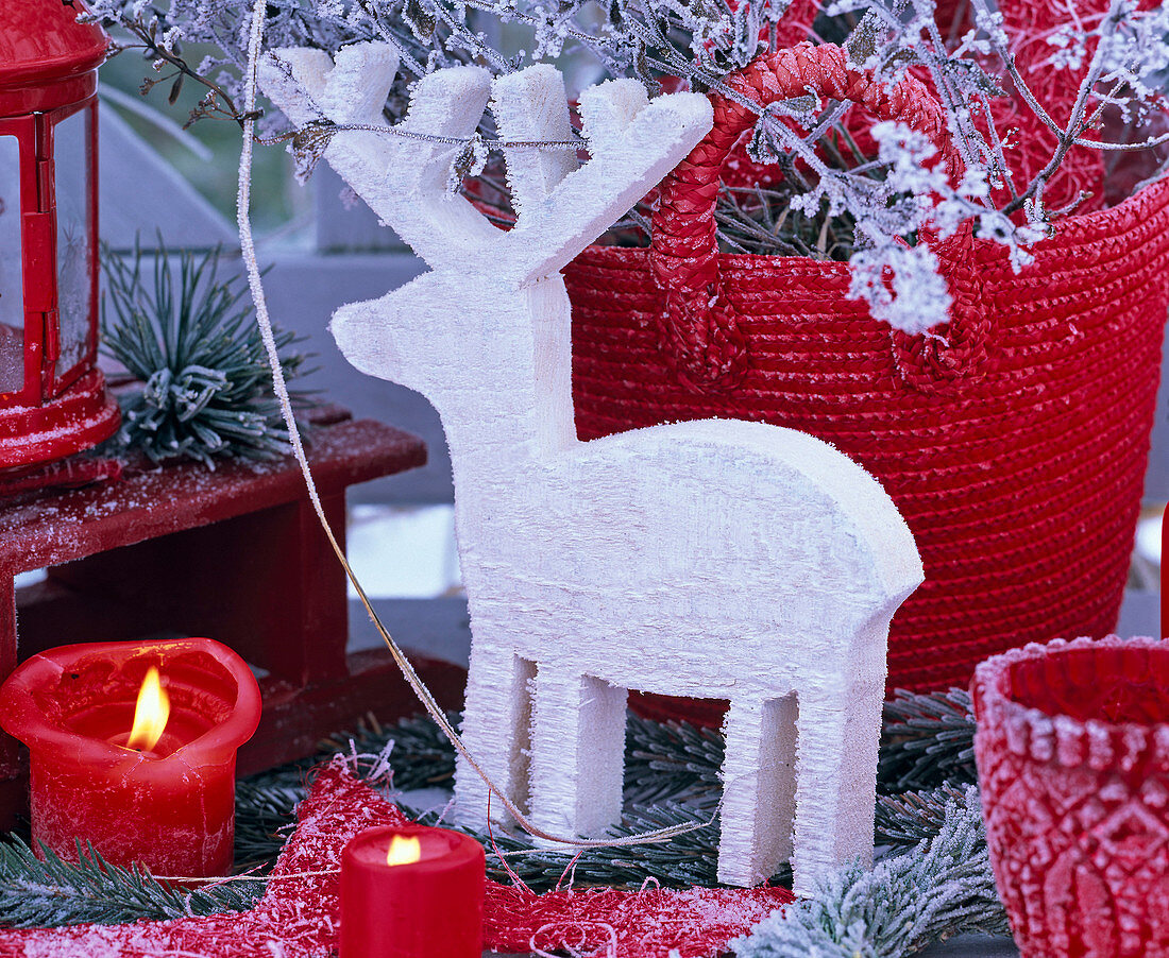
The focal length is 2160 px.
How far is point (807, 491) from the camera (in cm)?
76.0
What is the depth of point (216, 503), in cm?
89.9
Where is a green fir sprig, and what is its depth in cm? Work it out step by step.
Pixel: (193, 359)
Opposite edges: (135, 246), (244, 457)
Span in the image = √((244 - 135)² + (457 - 246)²) = 237 px
Actual span ≈ 10.5 cm
Depth = focal length · actual span / span in the image = 2160 · 10.5 / 237 = 95.7 cm
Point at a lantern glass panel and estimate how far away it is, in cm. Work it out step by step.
Pixel: (73, 237)
Opposite edges: (71, 369), (73, 114)
Span in the image = √((73 - 71)² + (369 - 114)²) = 255 px
Actual span ≈ 10.6 cm
Depth = focal length · actual span / span in the image = 2160 · 10.6 / 255 = 89.8 cm
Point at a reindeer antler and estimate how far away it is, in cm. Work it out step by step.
Pixel: (529, 170)
Opposite edges: (270, 96), (656, 180)
Span in the image = √((656 - 270)² + (180 - 96)²) = 395 px
Actual span ≈ 14.7 cm
Depth = focal length · actual span / span in the image = 2160 · 14.7 / 395 = 80.4 cm
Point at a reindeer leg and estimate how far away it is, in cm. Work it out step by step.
Pixel: (836, 782)
Opposite edges: (810, 891), (854, 684)
Span in the image = √((854 - 810)² + (891 - 684)²) = 212 px
Actual span ≈ 7.7 cm
Depth = focal length · actual span / span in the image = 2160 · 7.7 / 212 = 78.5 cm
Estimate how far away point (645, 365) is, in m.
0.877
